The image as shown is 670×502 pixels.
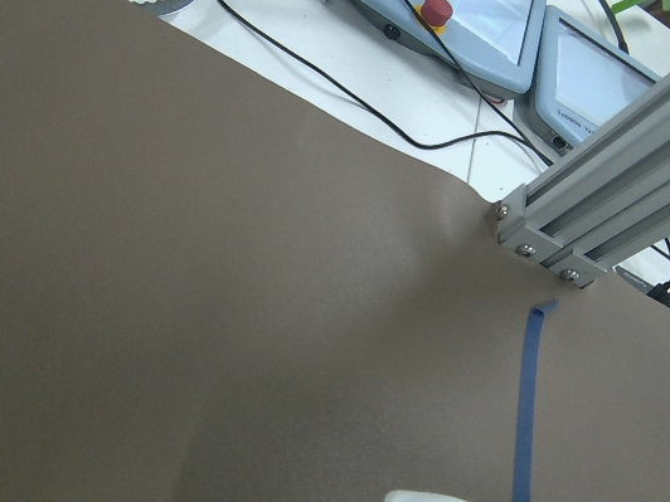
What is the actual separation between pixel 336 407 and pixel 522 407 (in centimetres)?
10.2

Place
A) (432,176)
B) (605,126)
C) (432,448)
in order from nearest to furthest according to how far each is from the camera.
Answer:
(432,448) < (605,126) < (432,176)

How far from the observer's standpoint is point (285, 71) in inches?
19.21

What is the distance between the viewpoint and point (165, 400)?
217 millimetres

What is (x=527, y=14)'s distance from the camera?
0.662 m

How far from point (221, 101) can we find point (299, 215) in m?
0.072

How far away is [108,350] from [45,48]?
14.5 centimetres

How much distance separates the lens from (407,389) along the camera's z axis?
0.265 meters

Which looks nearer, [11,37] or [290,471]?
[290,471]

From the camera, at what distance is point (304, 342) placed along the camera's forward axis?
25.2 centimetres

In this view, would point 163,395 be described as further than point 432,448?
No

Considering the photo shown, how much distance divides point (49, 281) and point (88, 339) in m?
0.026

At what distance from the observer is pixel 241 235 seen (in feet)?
0.865

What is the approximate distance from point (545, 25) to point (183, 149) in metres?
0.553

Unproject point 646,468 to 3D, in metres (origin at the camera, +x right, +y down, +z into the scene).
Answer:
(0.166, 0.116, 0.309)

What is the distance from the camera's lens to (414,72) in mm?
565

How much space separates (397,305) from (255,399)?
87 millimetres

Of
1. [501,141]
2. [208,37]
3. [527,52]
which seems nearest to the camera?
[208,37]

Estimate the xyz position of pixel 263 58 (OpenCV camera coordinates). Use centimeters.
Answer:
(-5.9, -15.9, 48.3)

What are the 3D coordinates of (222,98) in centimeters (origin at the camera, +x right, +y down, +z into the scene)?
(-5.7, -7.7, 29.7)

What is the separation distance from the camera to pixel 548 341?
1.043ft

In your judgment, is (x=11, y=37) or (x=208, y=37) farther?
(x=208, y=37)

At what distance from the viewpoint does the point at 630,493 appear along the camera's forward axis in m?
0.296
